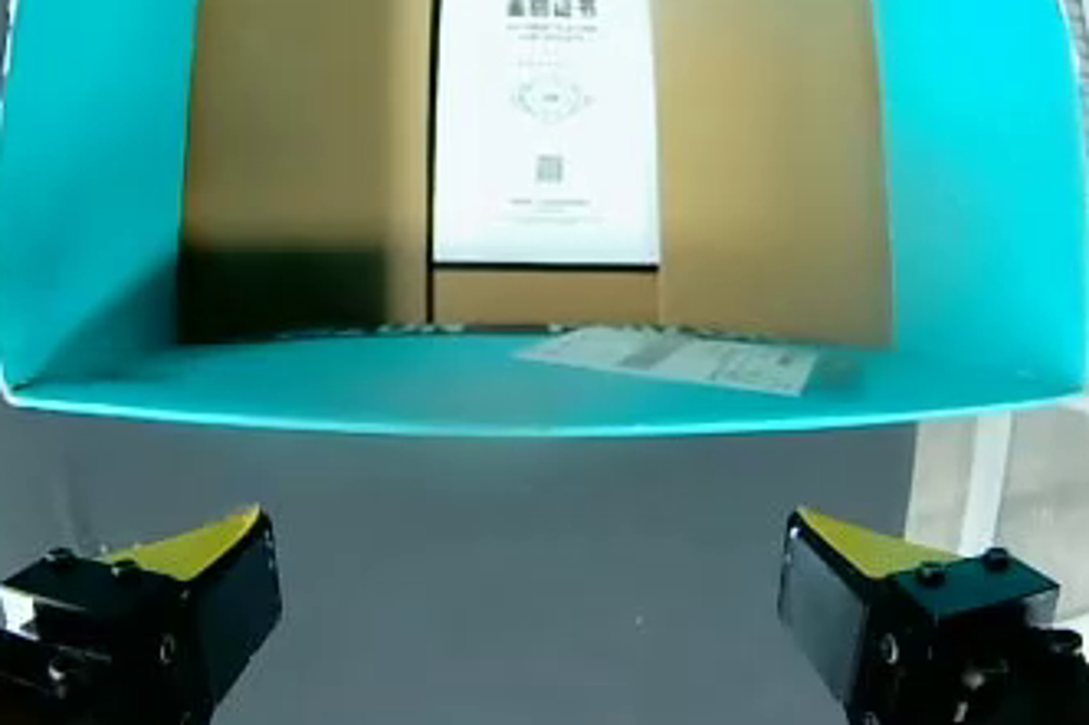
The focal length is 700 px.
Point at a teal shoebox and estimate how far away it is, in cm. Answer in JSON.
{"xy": [86, 63], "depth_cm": 23.8}
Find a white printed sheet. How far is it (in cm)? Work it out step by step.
Position in the image: (546, 109)
Opposite edges: (434, 114), (654, 114)
Size in pixels = 654 - 434 = 220 px
Real size: about 11.3 cm
Distance from the camera = focal length * real size / size in pixels = 700 * 11.3 / 220 = 36.0 cm
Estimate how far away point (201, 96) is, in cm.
34.1
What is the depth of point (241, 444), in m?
0.349
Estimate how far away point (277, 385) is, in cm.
22.3
